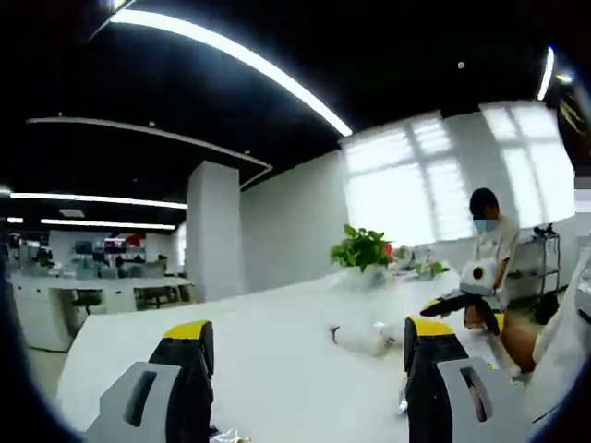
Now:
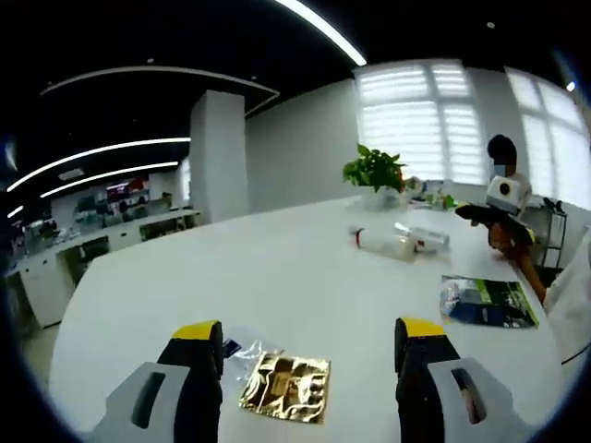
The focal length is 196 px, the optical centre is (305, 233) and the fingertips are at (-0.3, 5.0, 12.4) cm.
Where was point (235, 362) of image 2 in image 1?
[217, 442]
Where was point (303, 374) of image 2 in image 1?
out of view
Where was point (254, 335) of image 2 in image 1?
[232, 424]
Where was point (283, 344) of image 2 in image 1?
[255, 433]
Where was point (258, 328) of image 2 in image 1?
[236, 419]
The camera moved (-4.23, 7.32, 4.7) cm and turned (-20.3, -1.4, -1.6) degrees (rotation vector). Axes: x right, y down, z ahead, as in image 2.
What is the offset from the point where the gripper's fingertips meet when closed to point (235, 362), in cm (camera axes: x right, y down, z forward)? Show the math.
In image 1: (217, 442)
Lens distortion: too large to triangulate
Depth by eye ≈ 14.3 cm
Right of the camera ≈ -6.3 cm
Down from the camera ≈ 11.8 cm
From the fingertips = (right, down, depth) − fingertips = (-6.3, 11.8, 14.3) − (-0.3, 5.0, 12.4) = (-6.0, 6.8, 1.9) cm
Would closing now pinch that exact spot? no
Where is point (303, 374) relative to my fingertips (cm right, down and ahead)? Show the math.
In image 1: out of view, so can't triangulate
Depth by eye ≈ 13.1 cm
Right of the camera ≈ -0.1 cm
Down from the camera ≈ 11.6 cm
From the fingertips = (right, down, depth) − fingertips = (-0.1, 11.6, 13.1) − (-0.3, 5.0, 12.4) = (0.2, 6.6, 0.7) cm
Would closing now pinch that exact spot? no
